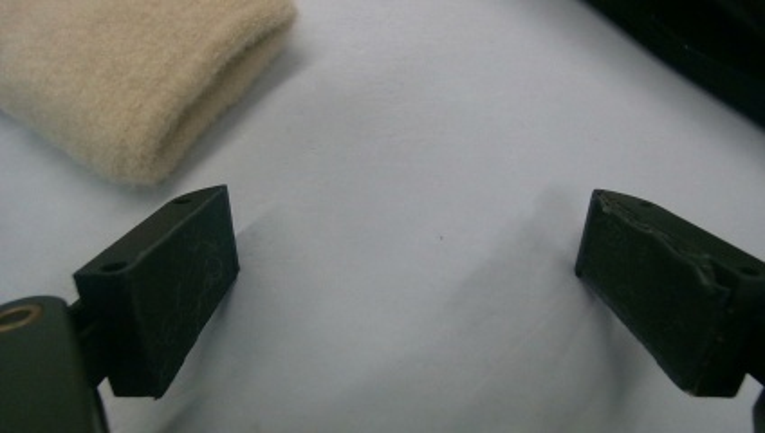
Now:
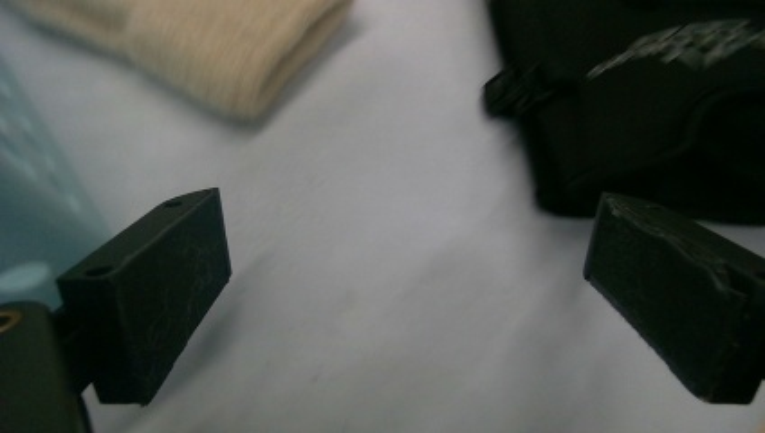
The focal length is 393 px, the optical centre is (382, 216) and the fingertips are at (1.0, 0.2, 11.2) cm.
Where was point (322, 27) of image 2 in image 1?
[242, 67]
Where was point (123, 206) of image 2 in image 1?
out of view
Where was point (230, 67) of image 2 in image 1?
[112, 128]
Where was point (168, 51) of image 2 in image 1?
[40, 105]
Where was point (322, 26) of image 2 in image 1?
[242, 65]
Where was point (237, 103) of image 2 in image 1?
[124, 172]
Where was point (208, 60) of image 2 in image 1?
[86, 118]
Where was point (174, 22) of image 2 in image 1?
[48, 66]
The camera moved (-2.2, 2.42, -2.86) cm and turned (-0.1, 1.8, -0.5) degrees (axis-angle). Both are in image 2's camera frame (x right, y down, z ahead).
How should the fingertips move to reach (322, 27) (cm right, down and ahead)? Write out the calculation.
Match in image 1: (242, 67)
Lens distortion: small
Corrected for the turn = (242, 67) rotated by (0.1, -1.8, 0.5) degrees = (229, 63)
Shift in x = 229 - 322 = -93 px
Pixels from centre = 229 - 382 = -153 px
Depth = (focal length * move right - pixels from centre * move ahead) / shift = (393 * (-2.2) - (-153) * (-2.86)) / (-93) = (-864.6 - 437.58) / (-93) = -1302.18 / (-93) = 14.0 cm
Right of the camera = (x - centre x) * depth / focal length = (322 - 382) * 14.0 / 393 = -2.1 cm
Down from the camera = (y - centre y) * depth / focal length = (27 - 216) * 14.0 / 393 = -6.7 cm
From the fingertips = (right, down, depth) - fingertips = (-2.1, -6.7, 14.0) - (1.0, 0.2, 11.2) = (-3.1, -6.9, 2.8) cm
Between the fingers? no
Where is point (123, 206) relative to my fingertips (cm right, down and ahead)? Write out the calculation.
Match in image 1: out of view, so can't triangulate
Depth by eye ≈ 12.0 cm
Right of the camera = (x - centre x) * depth / focal length = (123 - 382) * 12.0 / 393 = -7.9 cm
Down from the camera = (y - centre y) * depth / focal length = (206 - 216) * 12.0 / 393 = -0.3 cm
From the fingertips = (right, down, depth) - fingertips = (-7.9, -0.3, 12.0) - (1.0, 0.2, 11.2) = (-8.9, -0.5, 0.8) cm
Between the fingers? no
